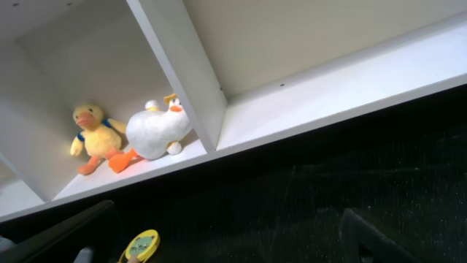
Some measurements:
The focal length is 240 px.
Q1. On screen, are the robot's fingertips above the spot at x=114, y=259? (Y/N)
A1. Y.

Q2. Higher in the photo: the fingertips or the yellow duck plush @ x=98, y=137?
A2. The yellow duck plush @ x=98, y=137.

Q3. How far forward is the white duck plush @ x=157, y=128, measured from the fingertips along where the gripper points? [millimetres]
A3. Approx. 239 mm.

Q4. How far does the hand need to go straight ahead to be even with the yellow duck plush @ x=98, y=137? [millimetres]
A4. Approx. 320 mm.

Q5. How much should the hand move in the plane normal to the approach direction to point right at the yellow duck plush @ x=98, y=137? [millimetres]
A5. Left: 263 mm, then down: 149 mm.

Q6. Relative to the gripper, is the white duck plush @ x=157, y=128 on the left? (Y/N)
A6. Y.

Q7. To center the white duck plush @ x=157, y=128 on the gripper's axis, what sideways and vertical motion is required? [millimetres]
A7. Left: 114 mm, then down: 86 mm.

